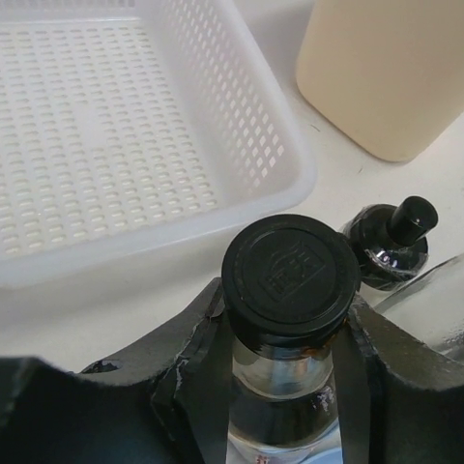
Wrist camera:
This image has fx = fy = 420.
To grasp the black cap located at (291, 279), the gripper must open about 0.034 metres.
